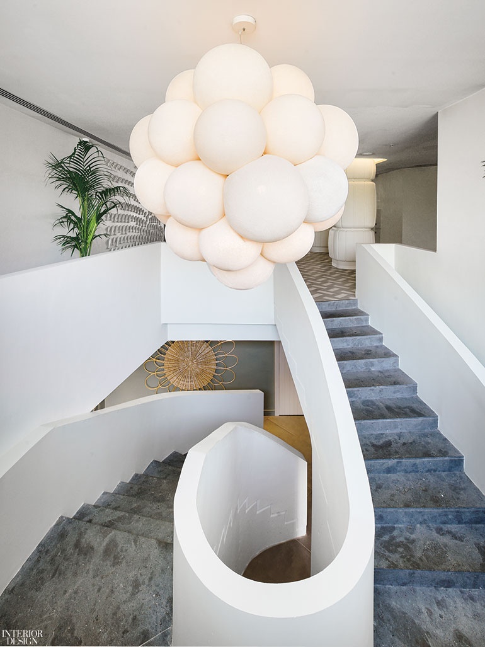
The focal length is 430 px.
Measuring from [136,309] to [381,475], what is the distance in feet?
9.84

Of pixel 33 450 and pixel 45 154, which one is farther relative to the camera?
pixel 45 154

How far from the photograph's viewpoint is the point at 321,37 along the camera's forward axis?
2.37m

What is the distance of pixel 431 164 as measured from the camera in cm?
734

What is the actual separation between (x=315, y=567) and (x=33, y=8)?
3.86 meters

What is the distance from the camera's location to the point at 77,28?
2246 mm

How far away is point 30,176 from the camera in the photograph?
393 centimetres

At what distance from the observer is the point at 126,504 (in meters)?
3.74

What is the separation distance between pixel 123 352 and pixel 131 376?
14.1 ft

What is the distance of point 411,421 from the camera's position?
145 inches

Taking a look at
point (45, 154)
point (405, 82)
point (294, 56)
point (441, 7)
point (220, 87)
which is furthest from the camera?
point (45, 154)

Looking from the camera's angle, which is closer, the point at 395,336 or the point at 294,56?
the point at 294,56

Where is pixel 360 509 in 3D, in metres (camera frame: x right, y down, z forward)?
(0.59, 0.93, 2.15)

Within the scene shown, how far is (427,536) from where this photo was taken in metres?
2.89

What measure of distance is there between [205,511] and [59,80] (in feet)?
9.99

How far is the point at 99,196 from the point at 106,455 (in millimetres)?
2518

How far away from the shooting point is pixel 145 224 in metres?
6.81

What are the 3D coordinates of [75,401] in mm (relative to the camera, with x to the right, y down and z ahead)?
(-1347, 631, 3488)

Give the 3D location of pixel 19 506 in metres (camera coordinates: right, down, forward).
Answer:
(-1.33, 1.09, 2.57)

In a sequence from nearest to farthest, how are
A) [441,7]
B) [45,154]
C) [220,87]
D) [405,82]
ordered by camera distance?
[220,87] → [441,7] → [405,82] → [45,154]

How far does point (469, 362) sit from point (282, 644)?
7.90ft

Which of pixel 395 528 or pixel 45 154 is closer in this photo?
pixel 395 528

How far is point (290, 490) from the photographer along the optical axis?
461 centimetres
